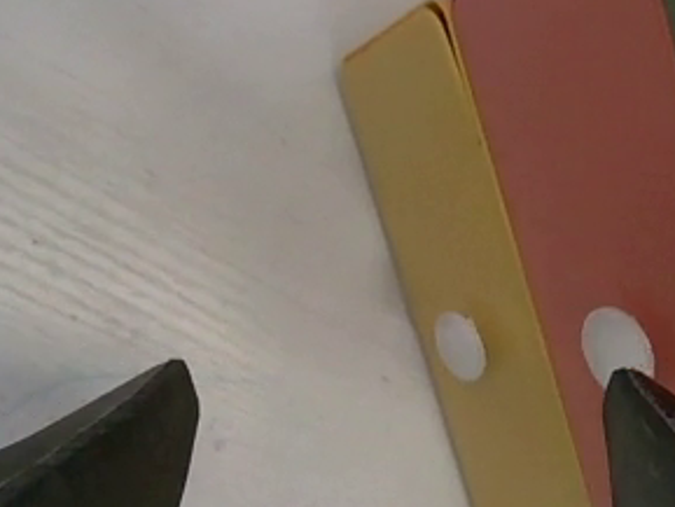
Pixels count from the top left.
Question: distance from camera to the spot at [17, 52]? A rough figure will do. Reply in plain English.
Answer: The distance from the camera to the spot at [17, 52] is 0.27 meters.

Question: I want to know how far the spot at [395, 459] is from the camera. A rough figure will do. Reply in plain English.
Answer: The spot at [395, 459] sits 0.30 meters from the camera.

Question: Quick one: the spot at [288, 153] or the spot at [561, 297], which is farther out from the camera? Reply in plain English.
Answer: Comparing the spot at [561, 297] with the spot at [288, 153], the object at greater depth is the spot at [288, 153].

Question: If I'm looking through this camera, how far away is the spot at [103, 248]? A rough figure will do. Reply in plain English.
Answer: The spot at [103, 248] sits 0.27 meters from the camera.

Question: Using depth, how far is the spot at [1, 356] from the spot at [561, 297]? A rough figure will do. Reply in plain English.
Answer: In the real scene, the spot at [1, 356] and the spot at [561, 297] are separated by 0.15 meters, point to point.

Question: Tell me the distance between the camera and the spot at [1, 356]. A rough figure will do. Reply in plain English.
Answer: In this image, the depth of the spot at [1, 356] is roughly 0.26 meters.

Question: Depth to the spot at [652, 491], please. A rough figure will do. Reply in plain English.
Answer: The camera depth at the spot at [652, 491] is 0.11 meters.

